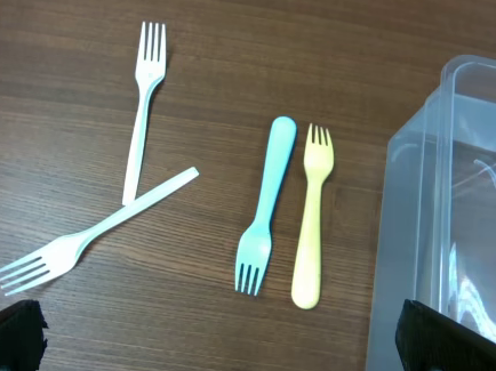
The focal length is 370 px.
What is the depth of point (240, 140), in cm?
32.8
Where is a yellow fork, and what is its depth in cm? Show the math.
Position in the image: (319, 147)
Opposite edges: (304, 308), (321, 128)
Apparent size = √((321 − 304)² + (308 − 128)²) = 181 px
True size ≈ 15.8 cm
Distance from the camera = focal length × true size / apparent size = 370 × 15.8 / 181 = 32.3 cm
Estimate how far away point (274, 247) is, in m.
0.299
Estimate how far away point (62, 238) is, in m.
0.285
